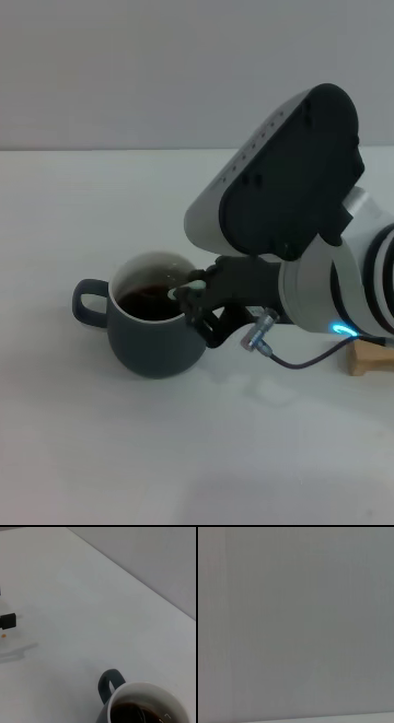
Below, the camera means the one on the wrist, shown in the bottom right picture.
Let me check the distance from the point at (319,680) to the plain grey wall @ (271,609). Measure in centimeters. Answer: 14.1 cm
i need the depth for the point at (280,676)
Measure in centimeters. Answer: 50.7 cm
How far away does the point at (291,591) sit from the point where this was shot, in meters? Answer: 0.491 m
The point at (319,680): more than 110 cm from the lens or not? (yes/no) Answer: no
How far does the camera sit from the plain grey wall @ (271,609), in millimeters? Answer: 488 mm
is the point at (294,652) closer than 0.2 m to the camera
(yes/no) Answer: no
